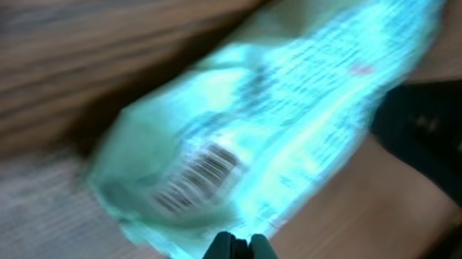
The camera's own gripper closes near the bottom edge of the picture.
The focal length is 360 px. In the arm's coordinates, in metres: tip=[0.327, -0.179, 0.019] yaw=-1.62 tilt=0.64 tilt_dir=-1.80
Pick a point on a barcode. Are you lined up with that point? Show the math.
Barcode: pixel (194, 187)
Spot straight below the gripper: (180, 184)
Offset right in the image ~ -0.005 m (measured in the arm's xy plane; from this camera angle, the point appears right of the landing spot)
Offset up in the image ~ 0.017 m
Image right, in the arm's axes = (cos(yaw), sin(yaw)) = (cos(-1.62), sin(-1.62)) = (-0.049, -0.999)
Image up, in the arm's axes = (-sin(yaw), cos(yaw)) = (0.999, -0.049)
Move = offset right * image right + offset up * image up = -0.005 * (-0.049, -0.999) + 0.017 * (0.999, -0.049) = (0.017, 0.004) m
Target = tip + move = (0.327, -0.179) + (0.017, 0.004) = (0.344, -0.175) m
Distance to move = sqrt(0.017**2 + 0.004**2) = 0.017 m
Lined up (within 0.02 m)? 0.017 < 0.02, so yes
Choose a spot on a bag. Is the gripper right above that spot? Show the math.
Bag: pixel (223, 149)
Spot straight below the gripper: (180, 184)
Offset right in the image ~ 0.004 m
Offset up in the image ~ 0.025 m
Image right, in the arm's axes = (cos(yaw), sin(yaw)) = (cos(-1.62), sin(-1.62)) = (-0.049, -0.999)
Image up, in the arm's axes = (-sin(yaw), cos(yaw)) = (0.999, -0.049)
Move = offset right * image right + offset up * image up = 0.004 * (-0.049, -0.999) + 0.025 * (0.999, -0.049) = (0.025, -0.005) m
Target = tip + move = (0.327, -0.179) + (0.025, -0.005) = (0.352, -0.184) m
Distance to move = sqrt(0.025**2 + (-0.005)**2) = 0.025 m
Lined up (within 0.02 m)? 0.025 >= 0.02, so no
